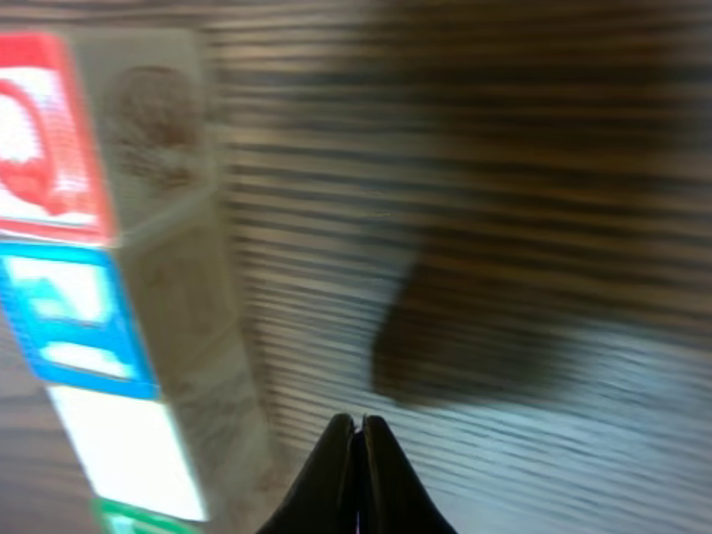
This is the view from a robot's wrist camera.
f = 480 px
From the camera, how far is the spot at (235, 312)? Around 10.3 cm
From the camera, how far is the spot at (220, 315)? Around 9.8 cm
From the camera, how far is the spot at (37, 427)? Around 17.0 cm
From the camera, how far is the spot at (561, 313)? Around 8.1 cm
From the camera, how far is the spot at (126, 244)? Around 7.4 cm
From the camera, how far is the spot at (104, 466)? Around 10.1 cm
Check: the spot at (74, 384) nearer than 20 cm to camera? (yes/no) Yes
